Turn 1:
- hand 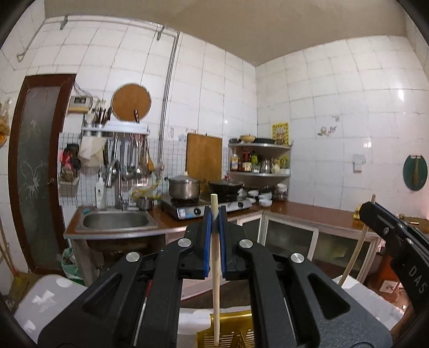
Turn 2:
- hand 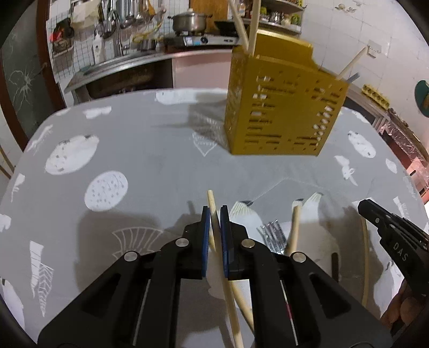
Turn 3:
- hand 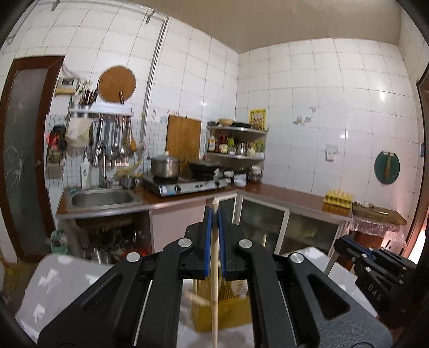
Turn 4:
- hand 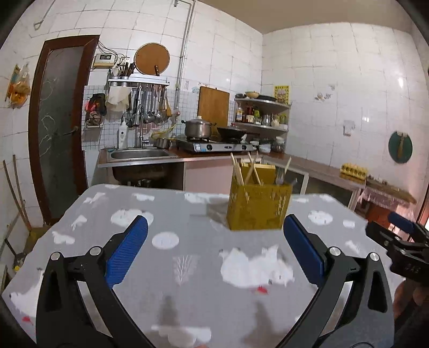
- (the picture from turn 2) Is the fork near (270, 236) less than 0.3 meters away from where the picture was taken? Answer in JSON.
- {"answer": true}
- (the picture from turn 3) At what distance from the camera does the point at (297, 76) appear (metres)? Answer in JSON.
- {"answer_m": 1.57}
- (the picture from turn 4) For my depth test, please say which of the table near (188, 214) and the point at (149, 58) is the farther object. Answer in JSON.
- {"answer": "point at (149, 58)"}
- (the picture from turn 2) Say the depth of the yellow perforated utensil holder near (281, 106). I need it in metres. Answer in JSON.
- {"answer_m": 0.17}
